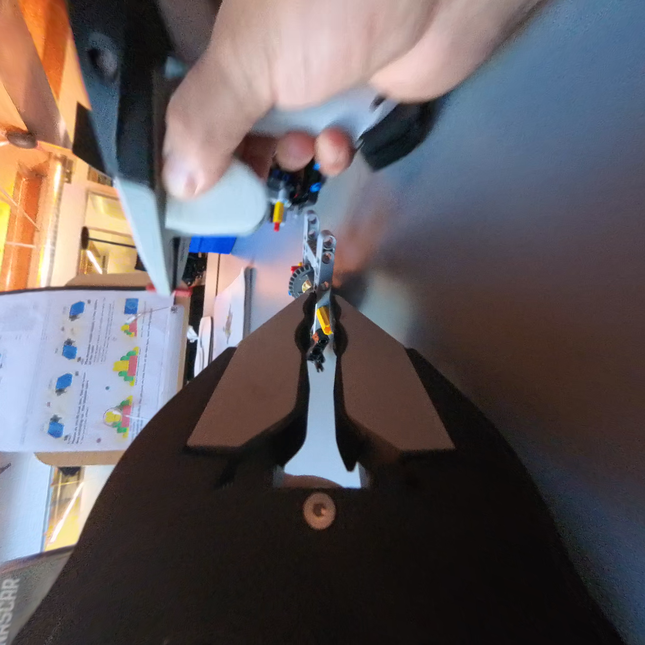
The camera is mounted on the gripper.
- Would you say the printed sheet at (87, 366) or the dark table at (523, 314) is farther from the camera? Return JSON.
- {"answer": "printed sheet"}
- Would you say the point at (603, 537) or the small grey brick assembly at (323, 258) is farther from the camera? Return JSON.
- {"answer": "small grey brick assembly at (323, 258)"}
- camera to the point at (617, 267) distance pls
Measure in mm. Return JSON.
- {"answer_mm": 71}
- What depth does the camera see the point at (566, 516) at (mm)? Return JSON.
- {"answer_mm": 75}
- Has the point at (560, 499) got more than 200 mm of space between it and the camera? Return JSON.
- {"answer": false}
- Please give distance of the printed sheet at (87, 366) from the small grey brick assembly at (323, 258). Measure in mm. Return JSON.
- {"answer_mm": 555}
